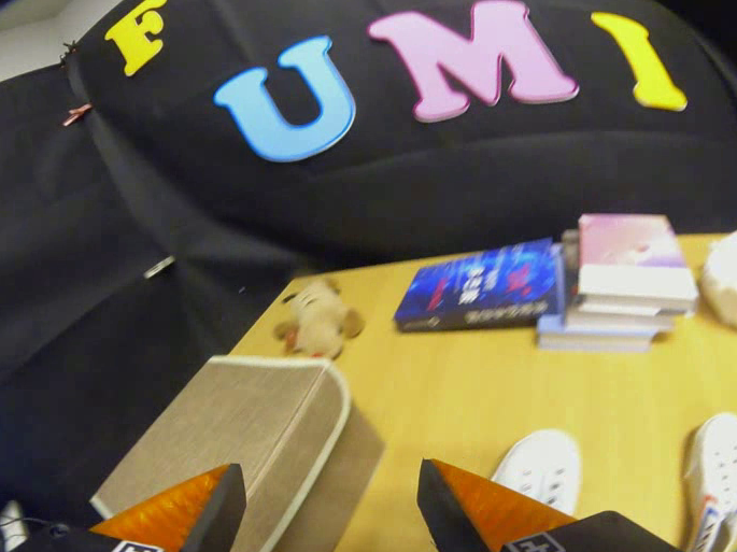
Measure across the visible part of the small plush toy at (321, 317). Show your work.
Actual size ≈ 14.1 cm
Edges: (286, 345), (343, 302)
Size in pixels = √((343 − 286)² + (345 − 302)²) = 71 px
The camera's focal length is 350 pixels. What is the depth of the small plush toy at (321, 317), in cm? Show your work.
Depth = focal length × actual size / size in pixels = 350 × 14.1 / 71 = 69.5 cm
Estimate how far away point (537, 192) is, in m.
0.599
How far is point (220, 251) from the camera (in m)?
1.072
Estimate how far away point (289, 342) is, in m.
0.660
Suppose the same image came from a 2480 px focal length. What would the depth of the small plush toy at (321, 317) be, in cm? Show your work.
Depth = focal length × actual size / size in pixels = 2480 × 14.1 / 71 = 492.5 cm
